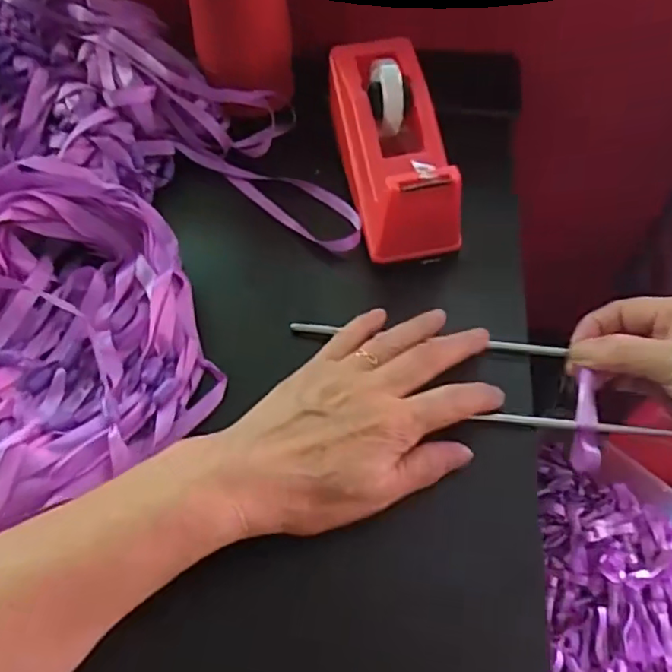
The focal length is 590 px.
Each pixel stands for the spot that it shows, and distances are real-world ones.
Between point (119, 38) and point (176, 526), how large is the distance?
374 millimetres

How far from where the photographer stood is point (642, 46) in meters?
0.506

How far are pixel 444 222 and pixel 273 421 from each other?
0.547ft

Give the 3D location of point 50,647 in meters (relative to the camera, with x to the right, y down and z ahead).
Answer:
(-0.116, 0.126, 0.237)

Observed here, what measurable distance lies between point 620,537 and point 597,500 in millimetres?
45

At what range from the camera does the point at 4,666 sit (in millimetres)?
227

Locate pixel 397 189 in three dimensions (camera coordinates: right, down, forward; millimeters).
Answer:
(35, -85, 339)

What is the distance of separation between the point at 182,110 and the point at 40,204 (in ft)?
0.447

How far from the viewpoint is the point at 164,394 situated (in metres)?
0.321

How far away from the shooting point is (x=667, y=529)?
2.186 ft

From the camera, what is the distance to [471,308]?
0.482 meters

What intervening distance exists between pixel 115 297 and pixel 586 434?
0.927ft

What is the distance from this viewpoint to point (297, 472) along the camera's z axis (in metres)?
0.272

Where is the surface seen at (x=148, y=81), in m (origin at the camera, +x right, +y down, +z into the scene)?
(-0.136, -0.185, 0.426)

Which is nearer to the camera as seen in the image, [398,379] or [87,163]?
[398,379]

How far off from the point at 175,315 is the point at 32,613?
0.551ft

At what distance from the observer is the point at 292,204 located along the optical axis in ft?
1.672

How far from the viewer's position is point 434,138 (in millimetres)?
382

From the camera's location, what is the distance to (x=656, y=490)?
68.0cm

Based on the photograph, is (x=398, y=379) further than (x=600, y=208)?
No

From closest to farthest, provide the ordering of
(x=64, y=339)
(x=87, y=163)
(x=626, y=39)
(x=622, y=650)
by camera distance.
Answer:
(x=64, y=339) → (x=87, y=163) → (x=626, y=39) → (x=622, y=650)

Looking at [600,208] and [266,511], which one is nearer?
[266,511]

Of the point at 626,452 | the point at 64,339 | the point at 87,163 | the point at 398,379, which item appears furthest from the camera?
the point at 626,452
